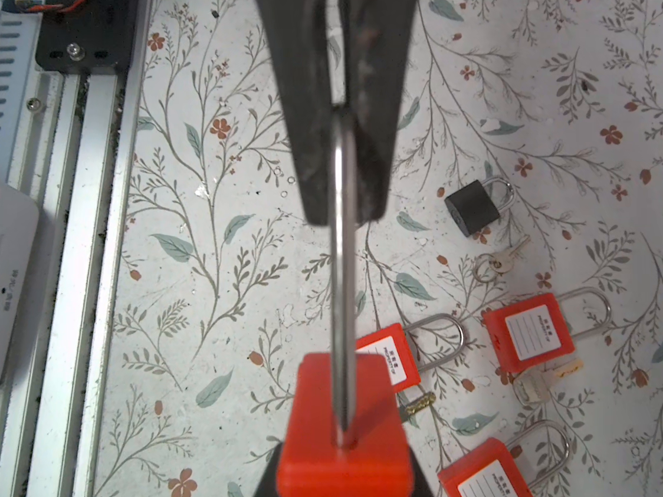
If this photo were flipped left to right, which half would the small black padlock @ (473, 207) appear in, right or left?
left
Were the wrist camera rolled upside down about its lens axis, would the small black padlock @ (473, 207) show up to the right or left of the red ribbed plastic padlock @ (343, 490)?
left
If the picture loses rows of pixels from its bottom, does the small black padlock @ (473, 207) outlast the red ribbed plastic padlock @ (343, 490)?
yes
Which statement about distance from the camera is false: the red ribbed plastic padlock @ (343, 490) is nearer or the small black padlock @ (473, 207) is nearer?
the small black padlock is nearer
